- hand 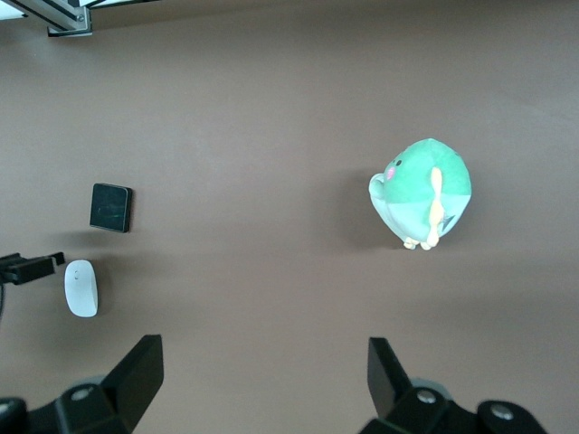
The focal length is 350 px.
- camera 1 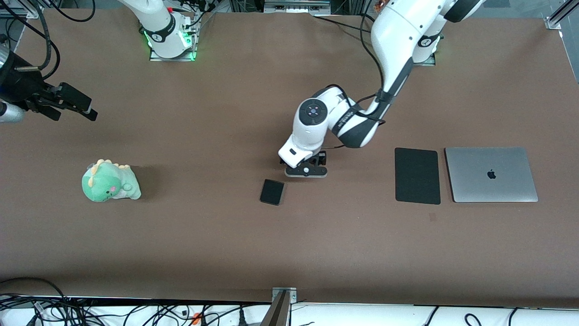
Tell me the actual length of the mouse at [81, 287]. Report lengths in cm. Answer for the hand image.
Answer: 11.4 centimetres end to end.
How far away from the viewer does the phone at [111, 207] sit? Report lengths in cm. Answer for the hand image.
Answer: Around 65.6 centimetres.
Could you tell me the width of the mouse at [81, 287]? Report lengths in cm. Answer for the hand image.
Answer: The mouse at [81, 287]: about 6.4 centimetres.
